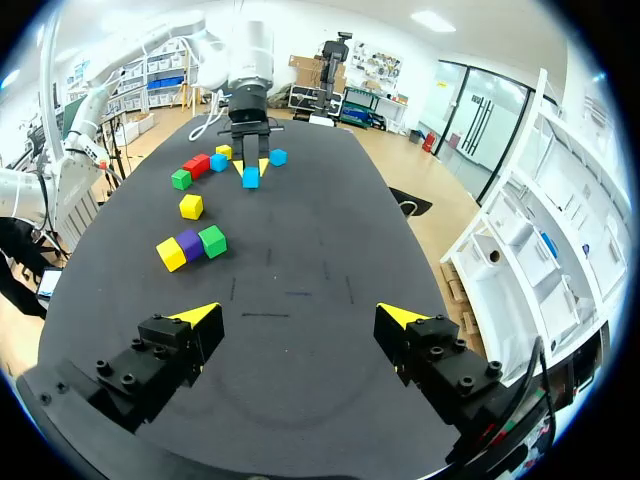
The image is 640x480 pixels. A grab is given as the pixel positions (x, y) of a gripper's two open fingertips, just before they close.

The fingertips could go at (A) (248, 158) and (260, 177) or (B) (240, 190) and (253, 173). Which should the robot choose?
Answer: B

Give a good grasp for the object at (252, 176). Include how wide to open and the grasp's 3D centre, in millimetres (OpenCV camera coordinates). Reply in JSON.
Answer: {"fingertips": [[237, 181], [265, 175]], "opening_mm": 63, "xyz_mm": [-110, -109, 411]}

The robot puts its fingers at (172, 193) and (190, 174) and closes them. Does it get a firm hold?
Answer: No

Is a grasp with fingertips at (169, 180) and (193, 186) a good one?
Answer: Yes

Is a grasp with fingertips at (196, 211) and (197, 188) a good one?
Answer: No

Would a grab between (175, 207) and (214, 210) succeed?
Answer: Yes

